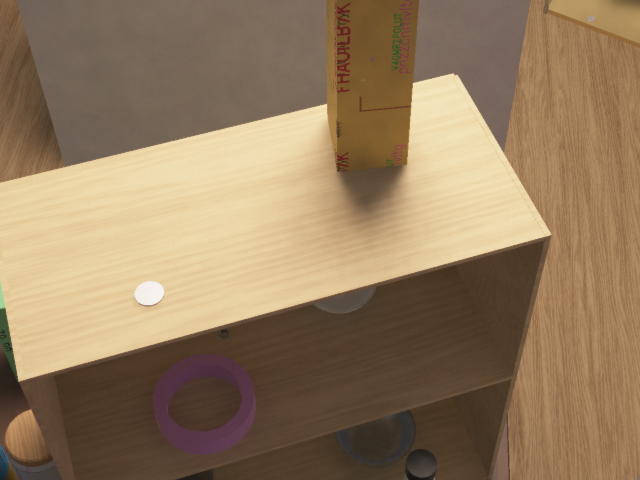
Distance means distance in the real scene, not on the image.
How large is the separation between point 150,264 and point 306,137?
0.20m

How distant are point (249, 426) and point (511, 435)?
1.12 m

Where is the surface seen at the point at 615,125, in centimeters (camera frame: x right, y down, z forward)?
(70.2, -27.2, 259.3)

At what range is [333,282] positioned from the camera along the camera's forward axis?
2.958 feet

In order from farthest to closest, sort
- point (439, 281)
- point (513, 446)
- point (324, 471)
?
1. point (513, 446)
2. point (324, 471)
3. point (439, 281)

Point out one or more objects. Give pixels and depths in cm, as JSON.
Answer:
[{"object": "bowl", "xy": [379, 440], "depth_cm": 131.4}]

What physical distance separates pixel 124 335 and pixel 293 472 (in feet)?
1.58

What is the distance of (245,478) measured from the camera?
129.0cm

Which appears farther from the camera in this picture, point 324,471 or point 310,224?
point 324,471

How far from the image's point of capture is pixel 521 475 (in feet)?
6.68

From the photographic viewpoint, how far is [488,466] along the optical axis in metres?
1.27

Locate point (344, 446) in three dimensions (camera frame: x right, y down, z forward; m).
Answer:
(0.029, 0.245, 1.297)

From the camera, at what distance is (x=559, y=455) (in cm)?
206.2

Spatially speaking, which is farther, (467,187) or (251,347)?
(251,347)

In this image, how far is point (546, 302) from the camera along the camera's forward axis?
228.0 centimetres

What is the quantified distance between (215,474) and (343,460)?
0.15 metres

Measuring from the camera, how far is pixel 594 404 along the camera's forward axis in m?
2.13

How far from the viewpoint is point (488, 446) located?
49.30 inches
